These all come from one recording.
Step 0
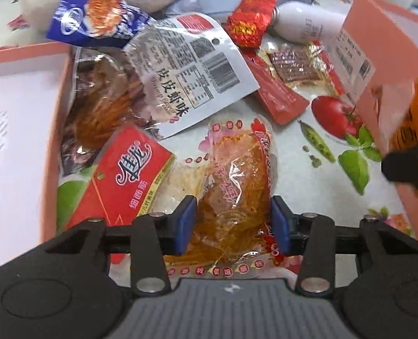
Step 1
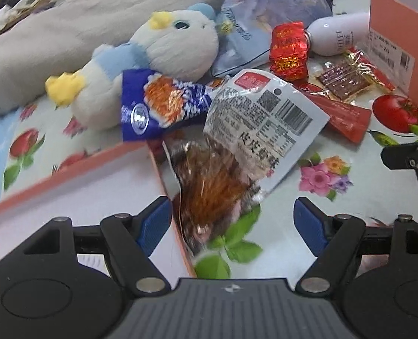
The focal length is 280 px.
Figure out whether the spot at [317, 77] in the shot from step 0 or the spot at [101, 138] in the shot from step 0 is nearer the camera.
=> The spot at [101, 138] in the shot from step 0
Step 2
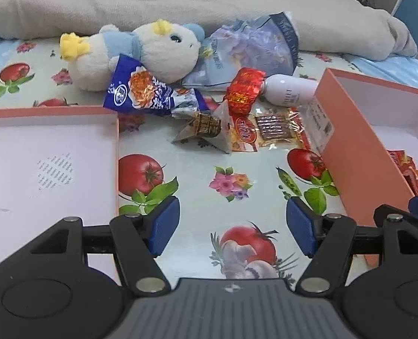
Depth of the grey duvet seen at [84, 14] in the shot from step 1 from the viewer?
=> 487 millimetres
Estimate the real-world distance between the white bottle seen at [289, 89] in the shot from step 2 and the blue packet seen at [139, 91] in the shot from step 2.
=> 266 millimetres
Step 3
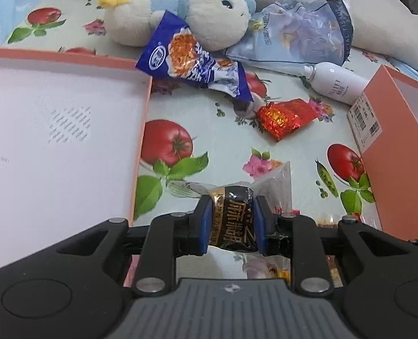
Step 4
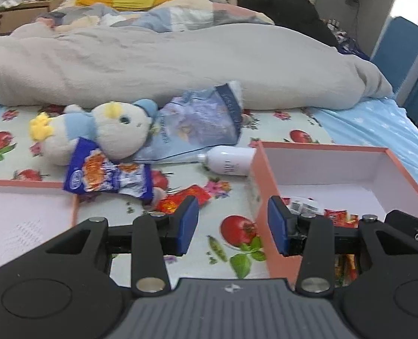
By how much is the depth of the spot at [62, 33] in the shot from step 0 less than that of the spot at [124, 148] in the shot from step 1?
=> 95 millimetres
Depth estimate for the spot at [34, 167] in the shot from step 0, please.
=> 200 millimetres
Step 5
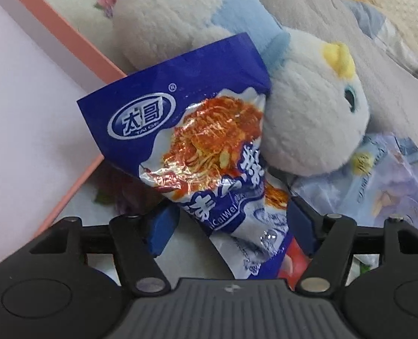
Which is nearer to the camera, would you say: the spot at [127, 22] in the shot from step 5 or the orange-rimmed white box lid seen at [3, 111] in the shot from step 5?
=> The orange-rimmed white box lid seen at [3, 111] in the shot from step 5
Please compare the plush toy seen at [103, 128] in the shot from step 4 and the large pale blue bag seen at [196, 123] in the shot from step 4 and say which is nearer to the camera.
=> The plush toy
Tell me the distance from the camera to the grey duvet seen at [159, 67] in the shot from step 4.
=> 734 millimetres
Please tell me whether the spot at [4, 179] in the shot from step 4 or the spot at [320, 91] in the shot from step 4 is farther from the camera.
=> The spot at [320, 91] in the shot from step 4
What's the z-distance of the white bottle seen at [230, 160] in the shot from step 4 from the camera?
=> 562 millimetres
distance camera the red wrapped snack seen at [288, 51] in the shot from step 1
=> 350 millimetres
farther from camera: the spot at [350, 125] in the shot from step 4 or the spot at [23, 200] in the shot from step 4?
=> The spot at [350, 125] in the shot from step 4
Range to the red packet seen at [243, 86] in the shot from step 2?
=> 483 millimetres
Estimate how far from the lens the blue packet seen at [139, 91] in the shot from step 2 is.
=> 388 millimetres
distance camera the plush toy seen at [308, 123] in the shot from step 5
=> 171 millimetres
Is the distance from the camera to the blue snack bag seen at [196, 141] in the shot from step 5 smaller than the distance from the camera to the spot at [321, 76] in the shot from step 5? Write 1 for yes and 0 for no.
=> 1
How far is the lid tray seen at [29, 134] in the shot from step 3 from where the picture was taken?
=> 273 millimetres
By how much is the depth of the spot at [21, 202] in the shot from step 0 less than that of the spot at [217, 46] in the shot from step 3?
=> 212 millimetres
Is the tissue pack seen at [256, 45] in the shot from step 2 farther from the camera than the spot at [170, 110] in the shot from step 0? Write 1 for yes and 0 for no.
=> 1
